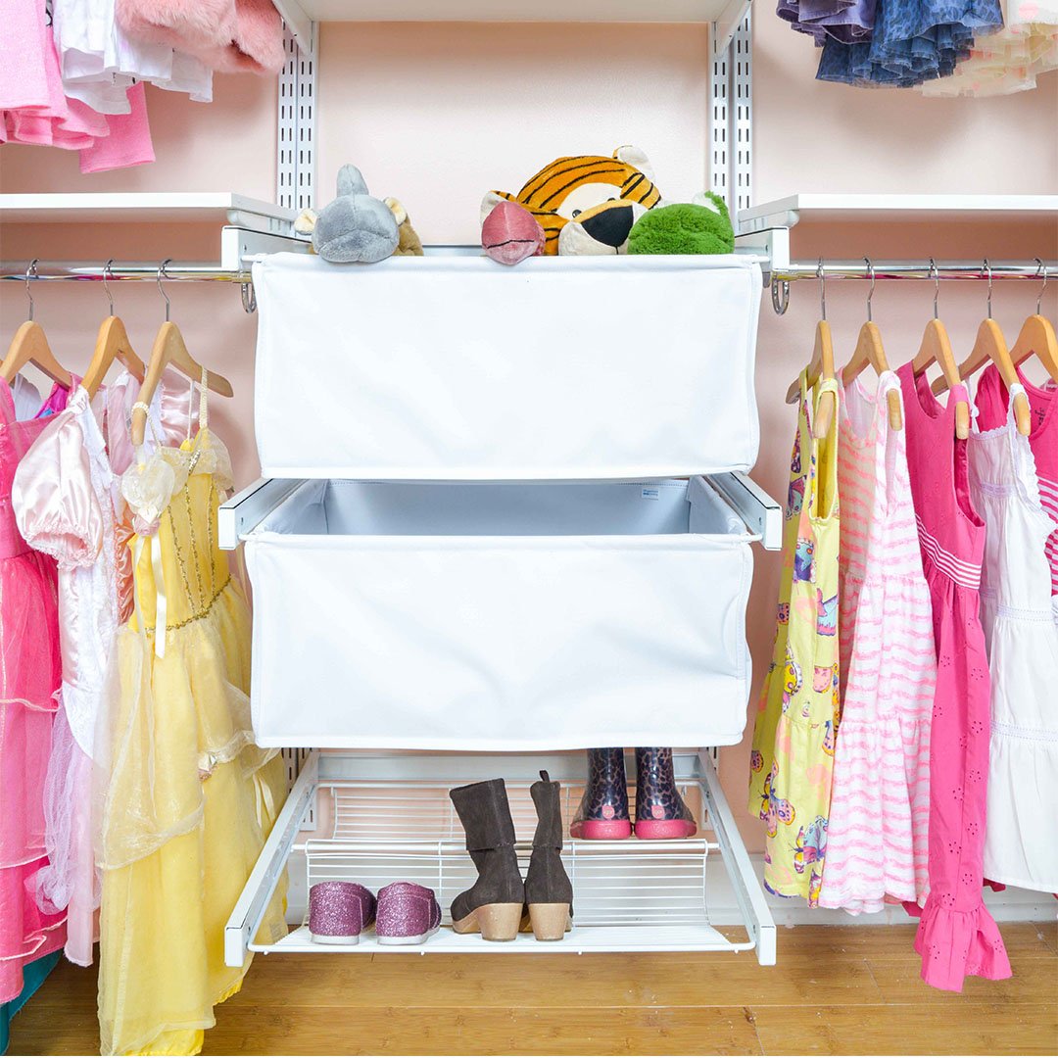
Quick one: depth of the wooden hanger at (171,358)? Measure in centimeters.
About 183 cm.
depth check: pixel (261,556) beyond the rain boot with pink sole at (659,798)?
No.
Which is closest to the camera between pixel (175,850) and pixel (466,504)?
Pixel (175,850).
What is the distance between the camera and the brown suede boot at (547,867)? Measure in centimeters.
About 182 cm.
Let me check the distance from the rain boot with pink sole at (659,798) to the wooden hanger at (171,358). Measure in centimeters.
About 80 cm.
